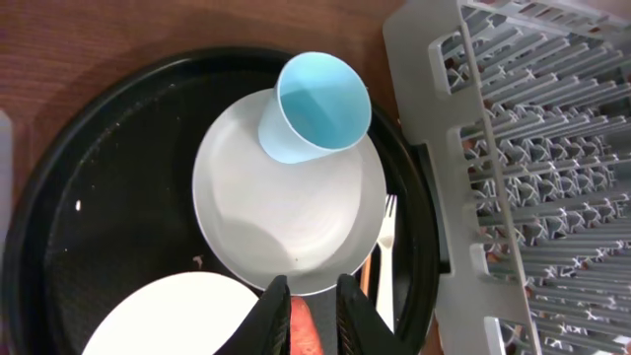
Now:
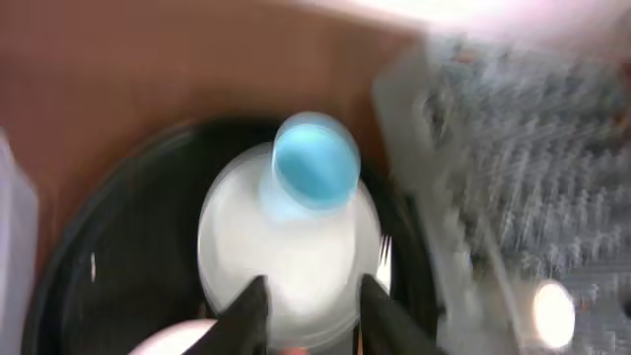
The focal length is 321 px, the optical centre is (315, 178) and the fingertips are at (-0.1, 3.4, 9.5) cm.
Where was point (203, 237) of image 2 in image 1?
[198, 179]
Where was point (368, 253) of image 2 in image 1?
[373, 205]
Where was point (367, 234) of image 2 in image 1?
[373, 184]
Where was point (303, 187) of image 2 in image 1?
[309, 127]
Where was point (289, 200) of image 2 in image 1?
[293, 138]
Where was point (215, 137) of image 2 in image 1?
[212, 69]
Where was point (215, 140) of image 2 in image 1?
[212, 72]
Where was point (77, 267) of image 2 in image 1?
[60, 201]
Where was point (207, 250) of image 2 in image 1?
[203, 197]
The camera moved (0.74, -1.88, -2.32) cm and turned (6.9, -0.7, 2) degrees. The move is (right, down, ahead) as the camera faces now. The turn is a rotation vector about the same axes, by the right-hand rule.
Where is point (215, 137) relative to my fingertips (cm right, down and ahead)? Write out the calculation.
Same point in image 1: (212, 69)
Lens distortion: small
Corrected for the turn = (212, 69) rotated by (-6.9, 0.7, -2) degrees = (217, 114)
Disparity in y = 114 − 137 = -23 px
Pixels from centre = 114 − 178 = -64 px
Depth = (focal length × move down − pixels from centre × move ahead) ÷ disparity = (321 × (-1.88) − (-64) × (-2.32)) ÷ (-23) = (-603.48 − 148.48) ÷ (-23) = -751.96 ÷ (-23) = 32.7 cm
Right of the camera = (x − centre x) × depth ÷ focal length = (215 − 315) × 32.7 ÷ 321 = -10.2 cm
Down from the camera = (y − centre y) × depth ÷ focal length = (137 − 178) × 32.7 ÷ 321 = -4.2 cm
From the fingertips = (right, down, depth) − fingertips = (-10.2, -4.2, 32.7) − (-0.1, 3.4, 9.5) = (-10.1, -7.6, 23.2) cm
Between the fingers? no
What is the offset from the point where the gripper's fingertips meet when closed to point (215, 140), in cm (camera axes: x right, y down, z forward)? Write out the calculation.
Same point in image 1: (212, 72)
Lens distortion: small
Corrected for the turn = (212, 72) rotated by (-6.9, 0.7, -2) degrees = (217, 117)
Disparity in y = 117 − 140 = -23 px
Pixels from centre = 117 − 178 = -61 px
Depth = (focal length × move down − pixels from centre × move ahead) ÷ disparity = (321 × (-1.88) − (-61) × (-2.32)) ÷ (-23) = (-603.48 − 141.52) ÷ (-23) = -745 ÷ (-23) = 32.4 cm
Right of the camera = (x − centre x) × depth ÷ focal length = (215 − 315) × 32.4 ÷ 321 = -10.1 cm
Down from the camera = (y − centre y) × depth ÷ focal length = (140 − 178) × 32.4 ÷ 321 = -3.8 cm
From the fingertips = (right, down, depth) − fingertips = (-10.1, -3.8, 32.4) − (-0.1, 3.4, 9.5) = (-10.0, -7.2, 22.9) cm
Between the fingers? no
